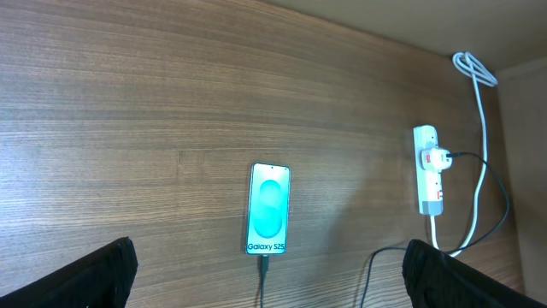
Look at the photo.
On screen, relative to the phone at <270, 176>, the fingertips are lower.
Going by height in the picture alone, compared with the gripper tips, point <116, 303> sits lower.
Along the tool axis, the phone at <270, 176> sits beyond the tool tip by 329 mm.
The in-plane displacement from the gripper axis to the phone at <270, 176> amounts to 6 mm left and 164 mm down.
